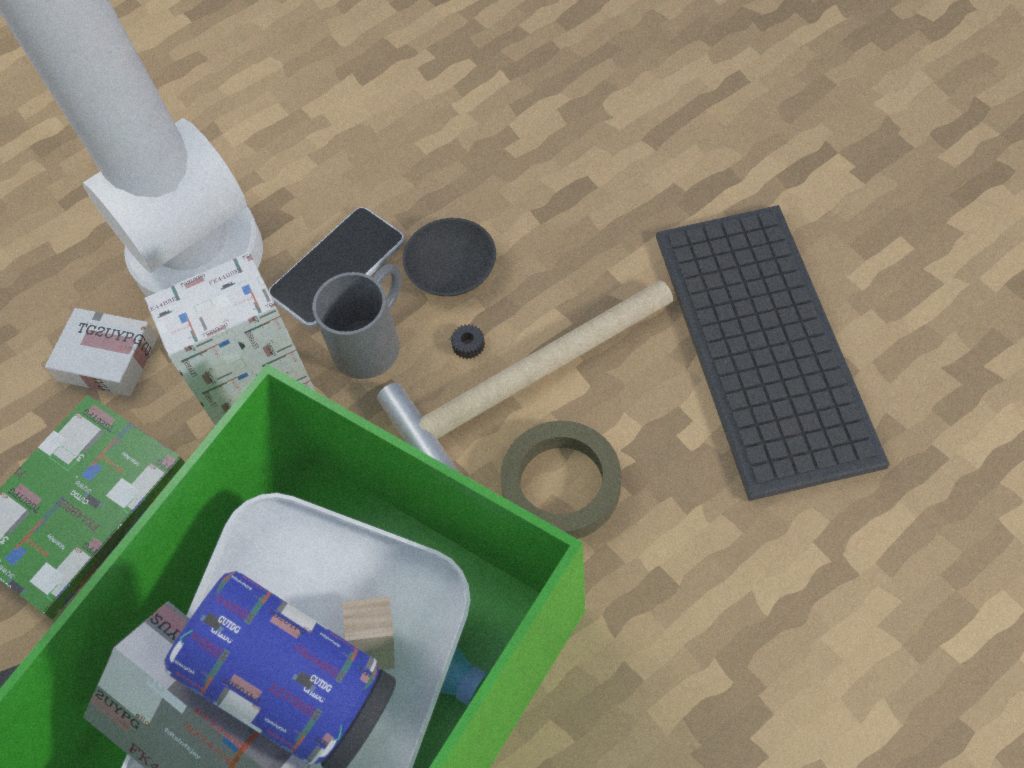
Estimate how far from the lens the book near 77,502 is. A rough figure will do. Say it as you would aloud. one thousand thirty-five millimetres
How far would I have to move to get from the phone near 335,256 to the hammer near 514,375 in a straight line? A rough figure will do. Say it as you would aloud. two hundred forty-five millimetres
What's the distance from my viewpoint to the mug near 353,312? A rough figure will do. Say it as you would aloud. one thousand one hundred twelve millimetres
